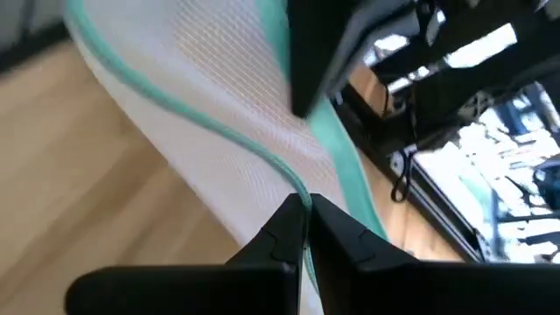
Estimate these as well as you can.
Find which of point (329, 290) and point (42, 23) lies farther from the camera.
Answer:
Point (42, 23)
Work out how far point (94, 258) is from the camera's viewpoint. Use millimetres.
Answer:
213 mm
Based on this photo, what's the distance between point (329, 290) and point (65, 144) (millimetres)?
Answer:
240 mm
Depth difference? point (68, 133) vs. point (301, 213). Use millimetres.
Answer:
141 mm
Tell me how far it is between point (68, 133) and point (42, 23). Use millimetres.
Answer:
100 mm
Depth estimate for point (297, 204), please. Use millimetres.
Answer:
92 mm
